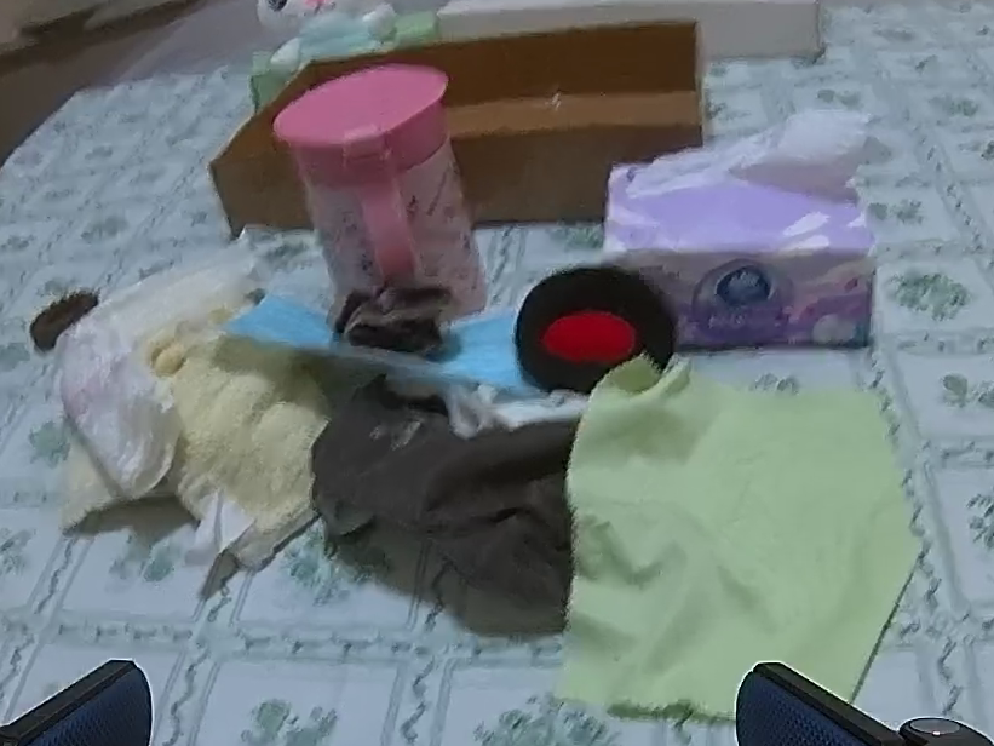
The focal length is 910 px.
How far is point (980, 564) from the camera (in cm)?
32.1
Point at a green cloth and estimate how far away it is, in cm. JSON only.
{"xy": [737, 526], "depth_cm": 36.4}
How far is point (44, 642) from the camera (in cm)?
39.9
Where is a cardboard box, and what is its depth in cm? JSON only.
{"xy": [543, 160], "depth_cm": 54.4}
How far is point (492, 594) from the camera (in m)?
0.37
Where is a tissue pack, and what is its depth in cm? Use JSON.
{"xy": [758, 263], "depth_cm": 41.2}
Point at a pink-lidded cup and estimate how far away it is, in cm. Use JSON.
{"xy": [368, 143], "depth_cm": 42.2}
